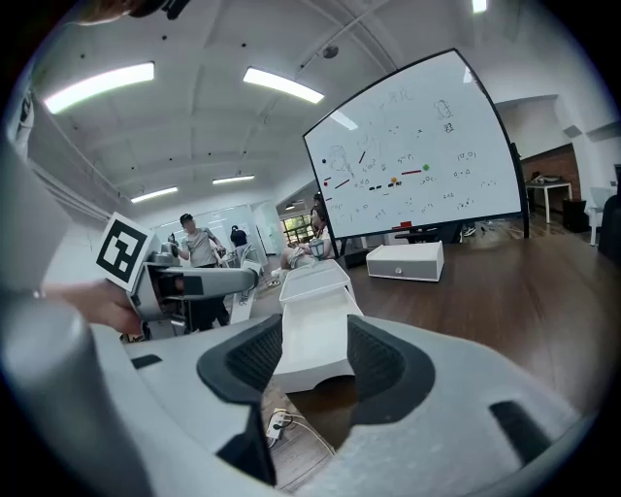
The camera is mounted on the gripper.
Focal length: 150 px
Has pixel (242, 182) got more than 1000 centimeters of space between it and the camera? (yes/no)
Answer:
no
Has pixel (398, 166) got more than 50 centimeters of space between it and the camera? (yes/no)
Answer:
yes
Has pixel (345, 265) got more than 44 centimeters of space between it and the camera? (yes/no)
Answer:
yes
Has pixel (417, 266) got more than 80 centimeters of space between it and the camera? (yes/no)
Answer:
no
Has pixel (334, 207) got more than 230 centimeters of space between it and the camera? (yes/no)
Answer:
no
